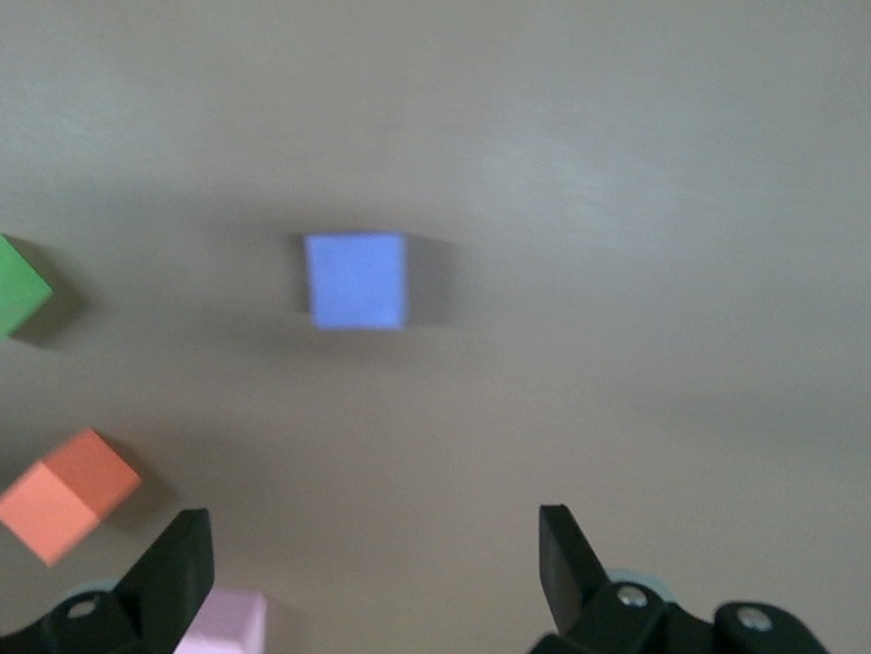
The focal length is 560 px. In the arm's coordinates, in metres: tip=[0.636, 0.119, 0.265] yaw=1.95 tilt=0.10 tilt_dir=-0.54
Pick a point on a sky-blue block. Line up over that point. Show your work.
Sky-blue block: at (357, 272)
Spot straight below the gripper: (423, 326)
Gap right in the image ≈ -0.040 m
Gap up in the image ≈ 0.048 m
Image right, in the arm's axes = (cos(yaw), sin(yaw)) = (cos(1.95), sin(1.95)) = (-0.370, 0.929)
Image up, in the arm's axes = (-sin(yaw), cos(yaw)) = (-0.929, -0.370)
Move = gap right × image right + gap up × image up = -0.040 × (-0.370, 0.929) + 0.048 × (-0.929, -0.370) = (-0.030, -0.055) m
Goal = tip + move = (0.636, 0.119) + (-0.030, -0.055) = (0.606, 0.064) m
Length of the move = √((-0.030)² + (-0.055)²) = 0.063 m
Lined up already (within 0.02 m)? 0.063 ≥ 0.02, so no
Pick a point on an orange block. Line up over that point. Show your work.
Orange block: at (66, 494)
Spot straight below the gripper: (423, 326)
Gap right in the image ≈ -0.259 m
Gap up in the image ≈ -0.113 m
Image right, in the arm's axes = (cos(yaw), sin(yaw)) = (cos(1.95), sin(1.95)) = (-0.370, 0.929)
Image up, in the arm's axes = (-sin(yaw), cos(yaw)) = (-0.929, -0.370)
Move = gap right × image right + gap up × image up = -0.259 × (-0.370, 0.929) + (-0.113) × (-0.929, -0.370) = (0.201, -0.199) m
Goal = tip + move = (0.636, 0.119) + (0.201, -0.199) = (0.837, -0.080) m
Length of the move = √(0.201² + (-0.199)²) = 0.283 m
Lined up already (within 0.02 m)? 0.283 ≥ 0.02, so no
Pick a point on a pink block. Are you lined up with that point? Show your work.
Pink block: at (229, 624)
Spot straight below the gripper: (423, 326)
Gap right in the image ≈ -0.158 m
Gap up in the image ≈ -0.240 m
Image right, in the arm's axes = (cos(yaw), sin(yaw)) = (cos(1.95), sin(1.95)) = (-0.370, 0.929)
Image up, in the arm's axes = (-sin(yaw), cos(yaw)) = (-0.929, -0.370)
Move = gap right × image right + gap up × image up = -0.158 × (-0.370, 0.929) + (-0.240) × (-0.929, -0.370) = (0.281, -0.058) m
Goal = tip + move = (0.636, 0.119) + (0.281, -0.058) = (0.917, 0.061) m
Length of the move = √(0.281² + (-0.058)²) = 0.287 m
Lined up (within 0.02 m)? 0.287 ≥ 0.02, so no
